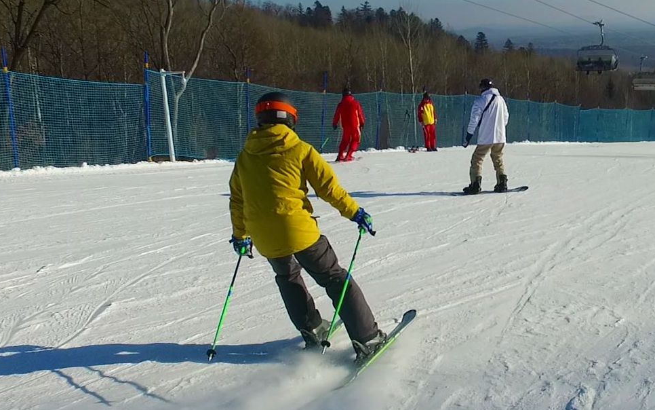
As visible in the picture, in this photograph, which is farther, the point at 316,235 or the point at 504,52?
the point at 504,52

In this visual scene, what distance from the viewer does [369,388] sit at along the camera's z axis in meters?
3.05

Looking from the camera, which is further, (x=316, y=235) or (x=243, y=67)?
(x=243, y=67)

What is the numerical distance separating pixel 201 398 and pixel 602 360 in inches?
90.7

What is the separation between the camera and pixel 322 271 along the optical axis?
3.23 meters

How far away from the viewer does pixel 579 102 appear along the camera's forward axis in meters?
76.4

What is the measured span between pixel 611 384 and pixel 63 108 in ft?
45.0

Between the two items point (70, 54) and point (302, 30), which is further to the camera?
point (302, 30)

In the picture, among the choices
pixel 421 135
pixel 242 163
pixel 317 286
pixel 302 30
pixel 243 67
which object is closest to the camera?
pixel 242 163

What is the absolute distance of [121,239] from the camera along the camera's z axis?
6440mm

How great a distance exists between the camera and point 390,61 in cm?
5384

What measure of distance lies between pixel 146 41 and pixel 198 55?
52.0ft

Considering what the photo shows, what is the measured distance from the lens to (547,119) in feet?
113

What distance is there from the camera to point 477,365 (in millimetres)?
3293

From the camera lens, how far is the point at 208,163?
14483 mm

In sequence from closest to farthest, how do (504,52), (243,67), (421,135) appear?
(421,135) < (243,67) < (504,52)

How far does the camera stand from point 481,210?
25.9 feet

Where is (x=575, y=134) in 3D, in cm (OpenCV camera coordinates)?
(1606, -456, 3642)

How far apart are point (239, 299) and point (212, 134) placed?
13200 mm

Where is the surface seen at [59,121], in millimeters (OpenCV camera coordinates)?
(-6570, -2051, 13353)

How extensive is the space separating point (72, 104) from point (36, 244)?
28.8ft

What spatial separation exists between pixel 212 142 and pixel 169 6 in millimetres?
5137

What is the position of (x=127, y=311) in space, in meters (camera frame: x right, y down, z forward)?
(-1.56, 0.83, 4.31)
